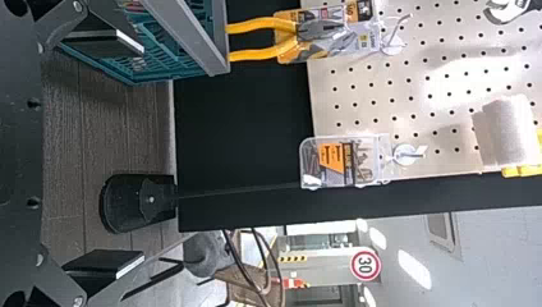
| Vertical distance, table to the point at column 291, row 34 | 0.244 m |
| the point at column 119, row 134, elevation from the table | 0.000 m |
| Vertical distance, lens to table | 0.254 m |
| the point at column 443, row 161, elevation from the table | 0.455 m |
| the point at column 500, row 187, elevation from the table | 0.552 m |
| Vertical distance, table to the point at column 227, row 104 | 0.112 m |
